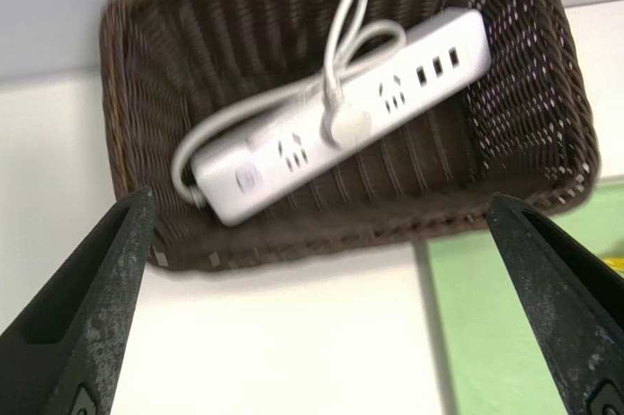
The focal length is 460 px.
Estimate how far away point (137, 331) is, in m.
0.364
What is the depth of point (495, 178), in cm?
34.5
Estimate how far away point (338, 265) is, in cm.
37.1
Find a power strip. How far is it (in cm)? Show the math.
Position in the image: (265, 159)
Edges: (203, 195), (484, 30)
Size in pixels = sqrt((484 - 203)^2 + (195 - 30)^2) = 326 px
Actual size ≈ 23.8 cm
Distance from the camera = focal length * actual size / size in pixels = 460 * 23.8 / 326 = 33.6 cm
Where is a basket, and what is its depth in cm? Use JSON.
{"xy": [215, 32], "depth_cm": 34.1}
